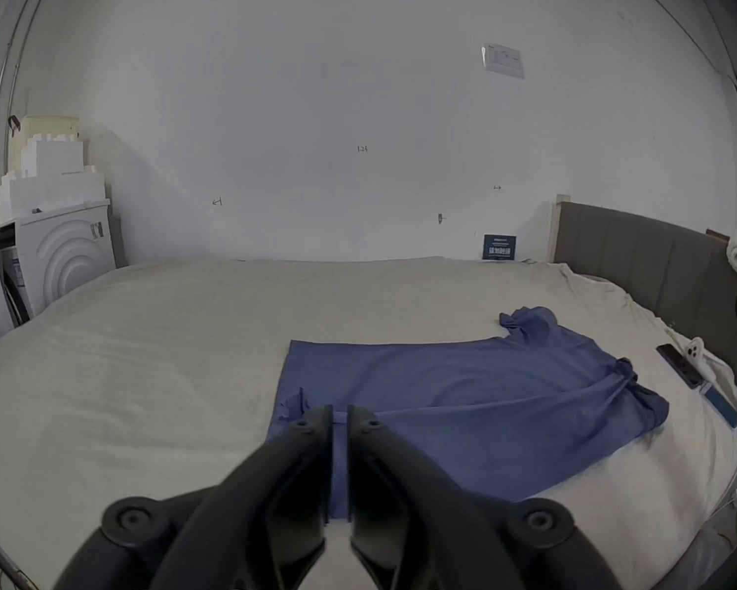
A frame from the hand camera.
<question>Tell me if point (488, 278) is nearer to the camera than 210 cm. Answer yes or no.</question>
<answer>Yes</answer>
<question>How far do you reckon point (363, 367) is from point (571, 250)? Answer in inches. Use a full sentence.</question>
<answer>The actual distance between point (363, 367) and point (571, 250) is close to 42.9 in.</answer>
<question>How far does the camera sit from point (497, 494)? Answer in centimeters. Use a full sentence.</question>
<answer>Point (497, 494) has a depth from the camera of 24.0 cm.</answer>
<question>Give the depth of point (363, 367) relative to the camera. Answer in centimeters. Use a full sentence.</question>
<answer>Along the camera's viewing axis, point (363, 367) is 45.5 cm out.</answer>
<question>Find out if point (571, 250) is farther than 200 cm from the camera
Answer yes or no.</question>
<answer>No</answer>
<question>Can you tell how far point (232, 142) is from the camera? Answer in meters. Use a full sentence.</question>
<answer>From the lens, point (232, 142) is about 0.979 m away.</answer>
